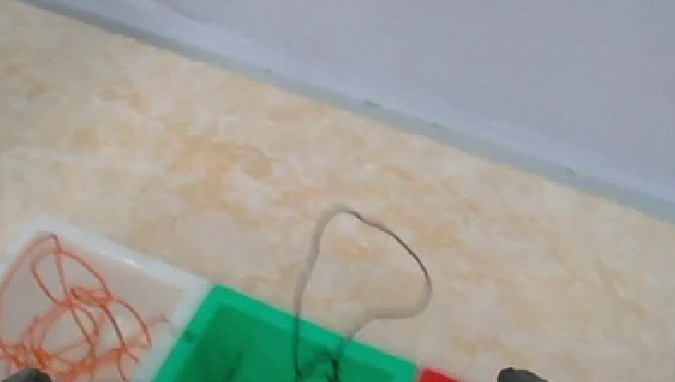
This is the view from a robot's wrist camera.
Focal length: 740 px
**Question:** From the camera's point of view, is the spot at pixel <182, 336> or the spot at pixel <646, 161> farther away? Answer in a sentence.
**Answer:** I'd go with the spot at pixel <646, 161>.

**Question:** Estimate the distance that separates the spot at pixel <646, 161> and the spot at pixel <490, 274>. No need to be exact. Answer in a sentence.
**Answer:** It comes to 6in.

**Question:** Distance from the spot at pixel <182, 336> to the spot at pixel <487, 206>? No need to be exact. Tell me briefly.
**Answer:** 10in

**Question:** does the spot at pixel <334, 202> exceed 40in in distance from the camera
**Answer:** no

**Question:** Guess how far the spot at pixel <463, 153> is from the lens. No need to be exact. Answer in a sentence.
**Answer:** I'd estimate 23in.

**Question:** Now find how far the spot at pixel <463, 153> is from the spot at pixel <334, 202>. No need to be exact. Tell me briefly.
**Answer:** roughly 4in

